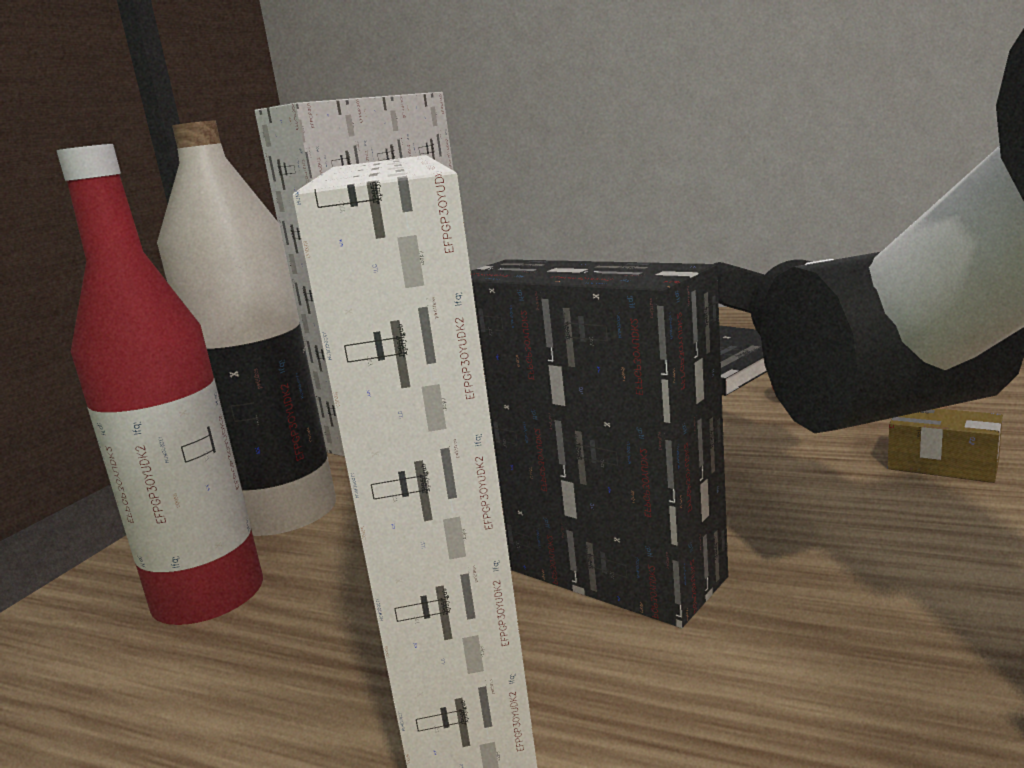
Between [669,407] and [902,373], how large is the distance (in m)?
0.11

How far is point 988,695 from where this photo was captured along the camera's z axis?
0.38 m

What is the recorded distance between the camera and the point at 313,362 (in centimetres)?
74.7

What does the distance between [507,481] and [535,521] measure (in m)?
0.03

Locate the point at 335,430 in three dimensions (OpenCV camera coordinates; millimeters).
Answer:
(-168, 44, 761)

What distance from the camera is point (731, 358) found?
2.791 ft

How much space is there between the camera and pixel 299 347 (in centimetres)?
62.1

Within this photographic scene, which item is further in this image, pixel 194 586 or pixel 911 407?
pixel 194 586

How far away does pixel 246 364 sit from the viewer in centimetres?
58.8

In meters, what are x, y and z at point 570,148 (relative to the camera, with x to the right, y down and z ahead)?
(0.230, -0.928, 3.145)

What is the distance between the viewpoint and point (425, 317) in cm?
27.7

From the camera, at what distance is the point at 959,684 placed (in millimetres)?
393

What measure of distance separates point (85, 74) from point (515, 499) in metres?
2.97

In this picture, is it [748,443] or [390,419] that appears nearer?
[390,419]

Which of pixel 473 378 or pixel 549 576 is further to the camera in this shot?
pixel 549 576

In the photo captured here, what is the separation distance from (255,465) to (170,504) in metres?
0.12

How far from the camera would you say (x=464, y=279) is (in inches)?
10.81
